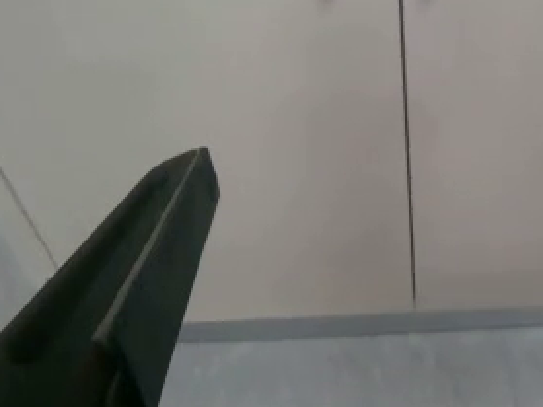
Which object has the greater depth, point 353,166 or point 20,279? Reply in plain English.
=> The farther one is point 20,279.
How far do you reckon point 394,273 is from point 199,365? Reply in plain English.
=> Roughly 33.5 centimeters.
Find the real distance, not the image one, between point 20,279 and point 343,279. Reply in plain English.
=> Just about 35.8 centimeters.
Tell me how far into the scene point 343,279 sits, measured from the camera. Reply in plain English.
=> Maybe 75.9 centimeters.
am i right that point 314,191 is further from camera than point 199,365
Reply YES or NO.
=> NO
